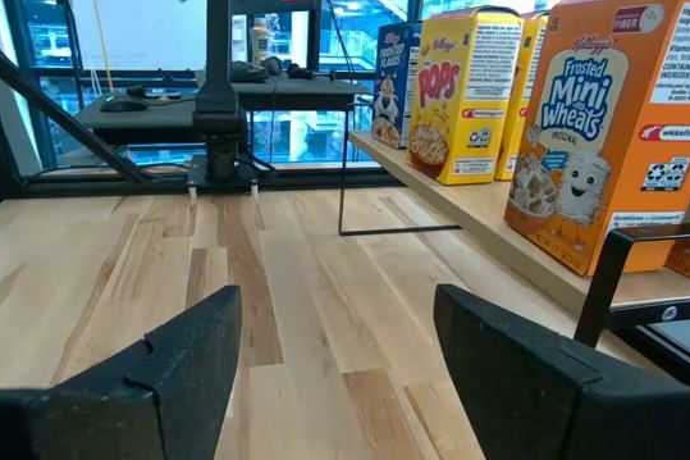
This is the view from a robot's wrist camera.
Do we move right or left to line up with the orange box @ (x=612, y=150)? Right
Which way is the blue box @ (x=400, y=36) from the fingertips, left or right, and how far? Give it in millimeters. Right by 90 millimeters
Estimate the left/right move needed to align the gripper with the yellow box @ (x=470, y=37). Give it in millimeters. Right by 103 millimeters
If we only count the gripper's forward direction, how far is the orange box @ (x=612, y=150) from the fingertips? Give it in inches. 3.3 inches
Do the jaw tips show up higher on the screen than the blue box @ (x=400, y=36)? No
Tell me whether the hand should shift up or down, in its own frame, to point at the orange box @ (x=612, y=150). Up
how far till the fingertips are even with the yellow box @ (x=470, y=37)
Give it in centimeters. 21.5 centimeters
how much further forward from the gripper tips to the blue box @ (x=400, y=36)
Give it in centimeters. 37.8 centimeters
